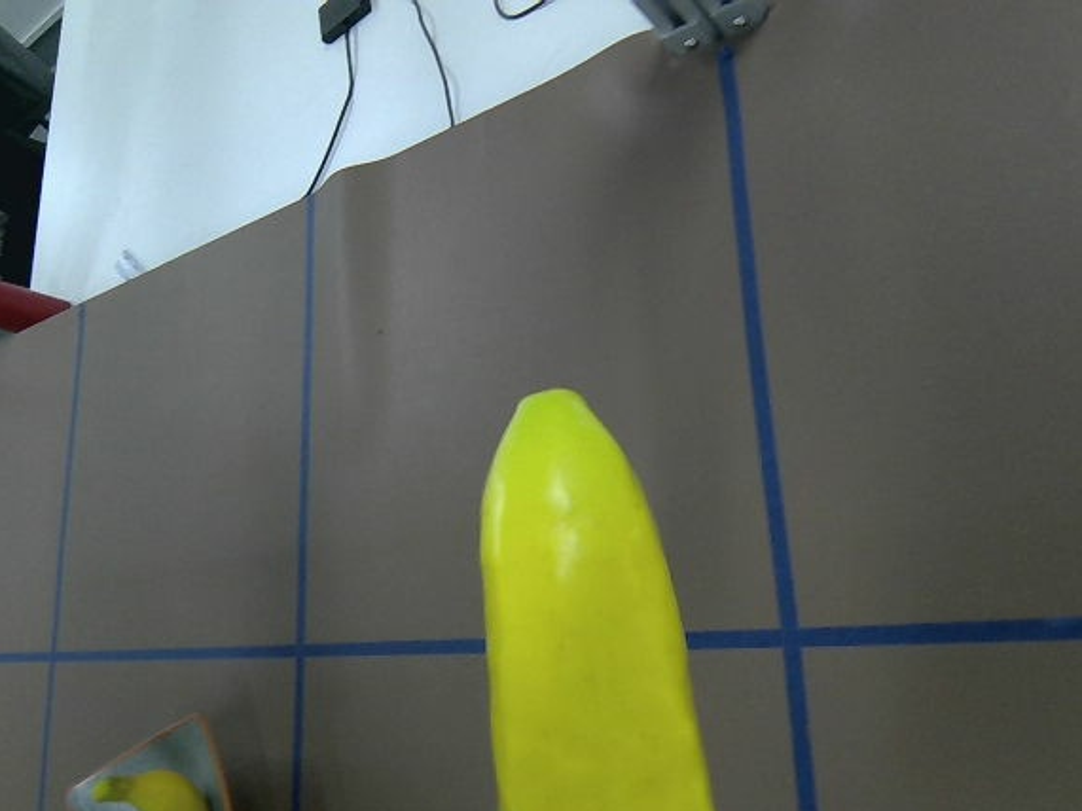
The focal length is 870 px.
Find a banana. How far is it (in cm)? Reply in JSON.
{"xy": [607, 810], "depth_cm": 13.2}
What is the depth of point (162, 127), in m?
1.188
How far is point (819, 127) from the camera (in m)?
0.504
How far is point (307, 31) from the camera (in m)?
1.020
